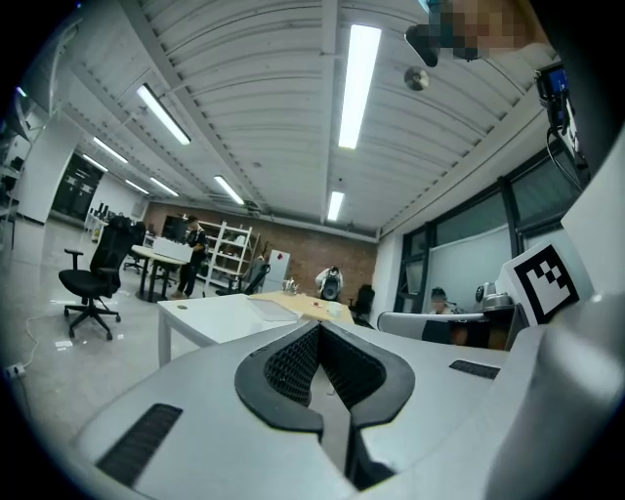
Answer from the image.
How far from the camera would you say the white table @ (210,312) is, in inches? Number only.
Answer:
24.5
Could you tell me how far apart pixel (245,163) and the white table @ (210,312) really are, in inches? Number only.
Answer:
113.2
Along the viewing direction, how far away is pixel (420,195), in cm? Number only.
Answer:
229.6
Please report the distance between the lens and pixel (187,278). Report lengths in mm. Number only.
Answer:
2112
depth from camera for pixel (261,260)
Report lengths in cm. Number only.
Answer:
382.2
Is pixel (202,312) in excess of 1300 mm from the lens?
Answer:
No.
